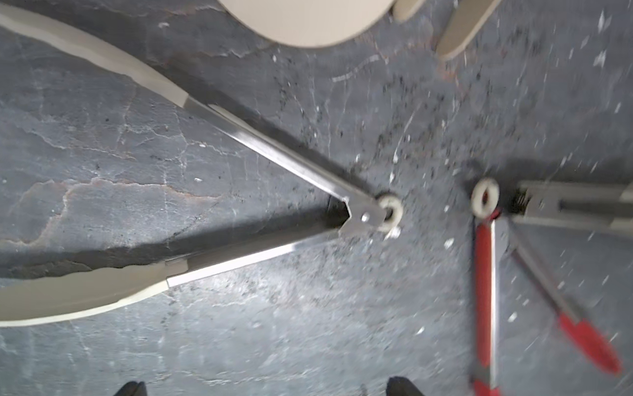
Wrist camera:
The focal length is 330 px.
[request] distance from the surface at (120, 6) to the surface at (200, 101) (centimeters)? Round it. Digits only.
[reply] 5
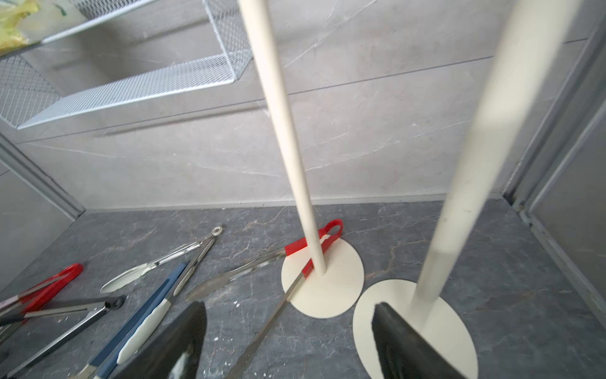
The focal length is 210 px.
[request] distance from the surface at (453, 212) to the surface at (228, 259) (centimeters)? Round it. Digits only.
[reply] 39
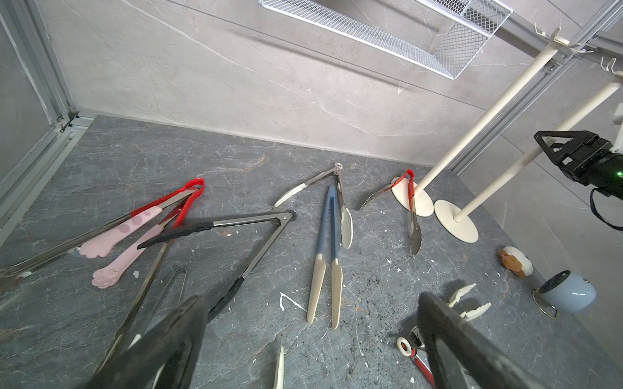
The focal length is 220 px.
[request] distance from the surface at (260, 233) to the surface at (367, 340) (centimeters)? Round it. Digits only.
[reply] 24
